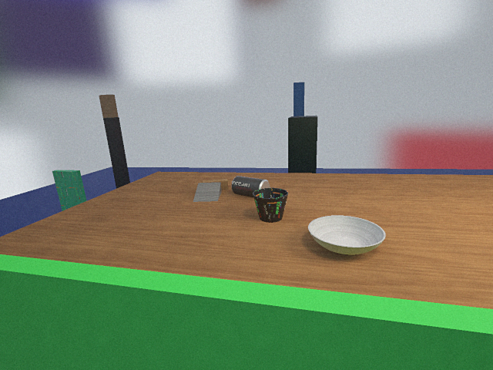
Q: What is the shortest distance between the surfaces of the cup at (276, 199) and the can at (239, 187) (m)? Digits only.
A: 0.098
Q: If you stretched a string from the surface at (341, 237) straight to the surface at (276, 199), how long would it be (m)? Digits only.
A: 0.176
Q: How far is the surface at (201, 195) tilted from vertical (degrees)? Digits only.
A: 69
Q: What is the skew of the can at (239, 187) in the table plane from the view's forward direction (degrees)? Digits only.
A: 53
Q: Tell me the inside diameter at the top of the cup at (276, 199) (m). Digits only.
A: 0.089
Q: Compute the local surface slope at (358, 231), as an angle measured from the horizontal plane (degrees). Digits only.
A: 40
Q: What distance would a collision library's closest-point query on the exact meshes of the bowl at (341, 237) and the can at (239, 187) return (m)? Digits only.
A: 0.269
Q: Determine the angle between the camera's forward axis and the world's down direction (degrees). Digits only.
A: 74
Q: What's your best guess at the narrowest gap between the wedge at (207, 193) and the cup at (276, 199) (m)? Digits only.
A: 0.193
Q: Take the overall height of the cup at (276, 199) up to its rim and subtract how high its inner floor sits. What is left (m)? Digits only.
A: 0.069
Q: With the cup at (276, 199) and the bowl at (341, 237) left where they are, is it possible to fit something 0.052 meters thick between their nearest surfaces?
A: Yes.
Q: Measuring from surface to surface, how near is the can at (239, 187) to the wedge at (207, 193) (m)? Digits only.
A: 0.044
